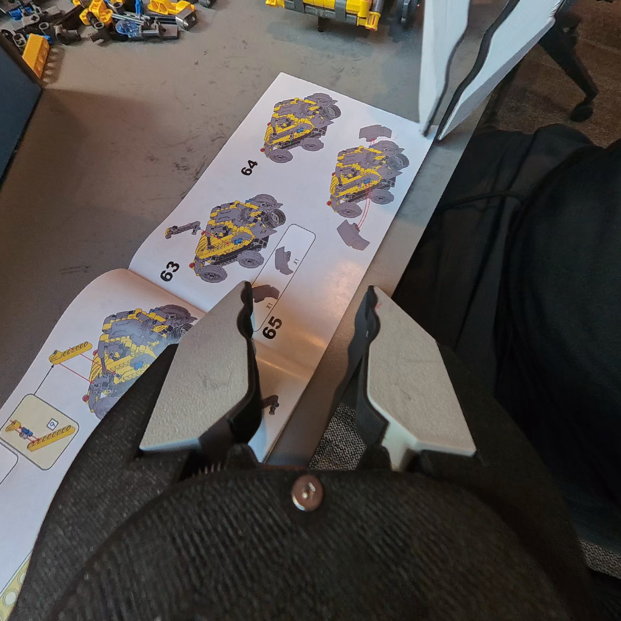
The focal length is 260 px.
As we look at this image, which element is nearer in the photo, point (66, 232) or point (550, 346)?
point (66, 232)

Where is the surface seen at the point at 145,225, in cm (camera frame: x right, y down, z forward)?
(-10.4, -5.4, 16.5)

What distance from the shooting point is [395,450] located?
0.067 meters

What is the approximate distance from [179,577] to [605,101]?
1.840 m

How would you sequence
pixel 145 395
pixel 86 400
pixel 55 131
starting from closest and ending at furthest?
pixel 145 395 < pixel 86 400 < pixel 55 131

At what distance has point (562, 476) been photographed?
8.78 inches

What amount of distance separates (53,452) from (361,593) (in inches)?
6.23

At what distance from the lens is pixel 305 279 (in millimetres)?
155

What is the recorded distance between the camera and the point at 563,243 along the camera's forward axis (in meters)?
0.203

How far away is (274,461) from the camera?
0.130 meters

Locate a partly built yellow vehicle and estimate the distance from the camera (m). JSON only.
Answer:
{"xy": [336, 13], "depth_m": 0.189}

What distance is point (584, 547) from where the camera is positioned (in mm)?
458

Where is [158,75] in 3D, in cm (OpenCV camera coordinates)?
(-11.6, -17.9, 19.8)

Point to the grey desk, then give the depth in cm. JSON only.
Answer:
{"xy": [117, 151], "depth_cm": 18.0}

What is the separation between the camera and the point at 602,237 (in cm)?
18.2

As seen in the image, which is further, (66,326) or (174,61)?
(174,61)

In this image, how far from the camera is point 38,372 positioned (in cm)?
13.5

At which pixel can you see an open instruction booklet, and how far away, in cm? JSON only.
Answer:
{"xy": [303, 188], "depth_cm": 17.2}

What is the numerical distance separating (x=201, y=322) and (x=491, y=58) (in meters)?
0.199
